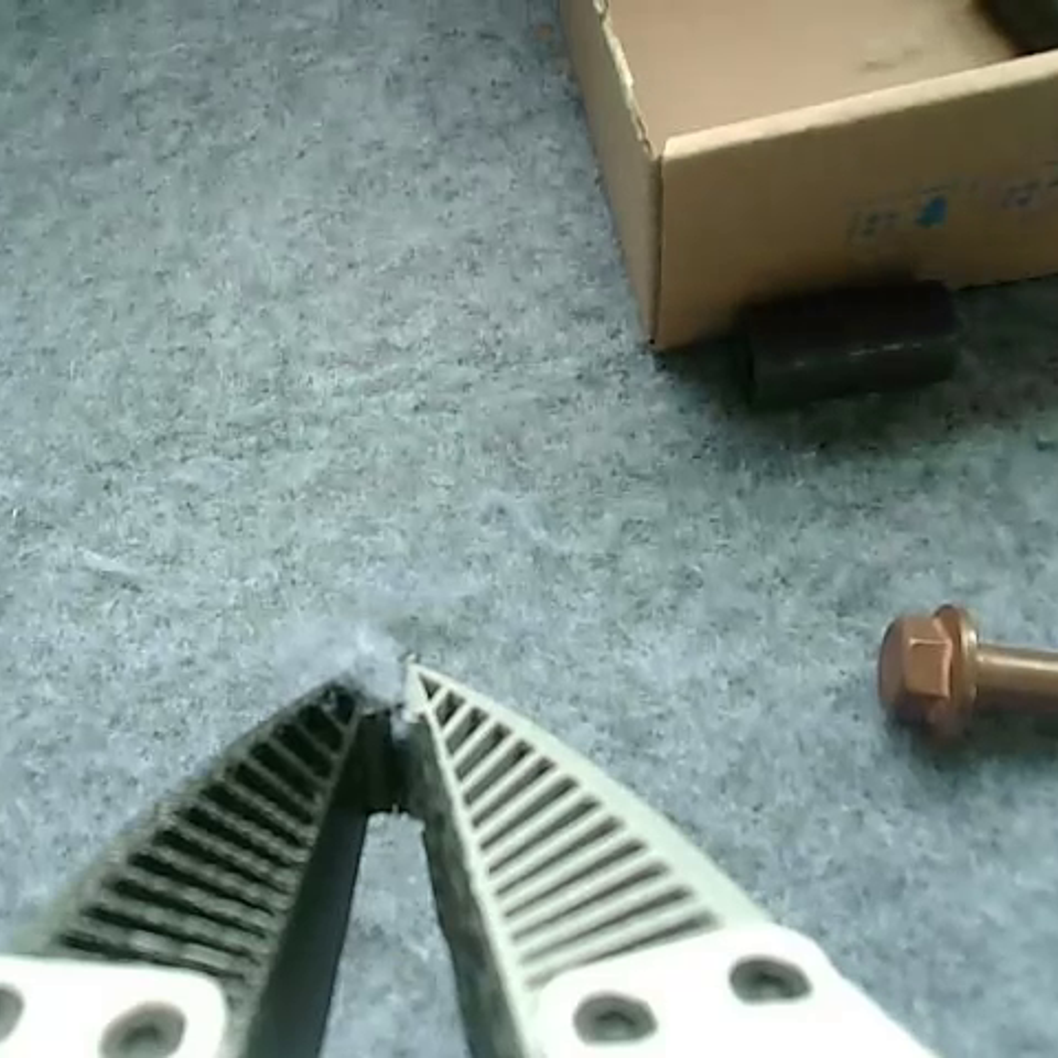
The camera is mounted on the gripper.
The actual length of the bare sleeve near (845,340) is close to 35 millimeters.
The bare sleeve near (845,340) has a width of 18 millimeters.
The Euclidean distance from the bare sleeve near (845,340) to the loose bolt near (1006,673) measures 61 millimeters.
